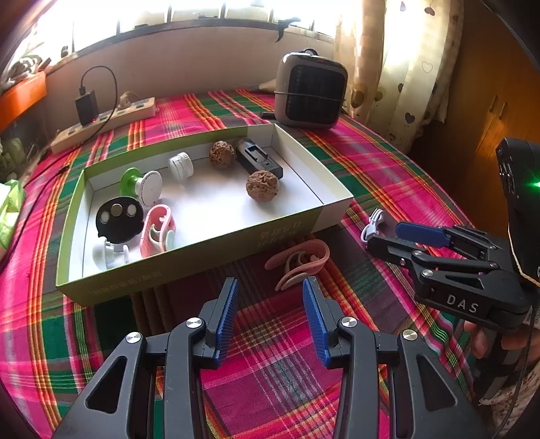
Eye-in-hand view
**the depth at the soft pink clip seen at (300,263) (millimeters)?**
About 146 mm.

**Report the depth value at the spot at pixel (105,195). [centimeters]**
About 17.5 cm.

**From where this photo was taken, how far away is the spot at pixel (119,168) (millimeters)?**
About 180 mm.

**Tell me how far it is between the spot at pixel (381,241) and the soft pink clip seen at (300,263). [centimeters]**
About 6.7 cm.

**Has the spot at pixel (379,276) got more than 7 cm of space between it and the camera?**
Yes.

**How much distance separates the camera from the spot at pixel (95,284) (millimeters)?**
About 98 mm.

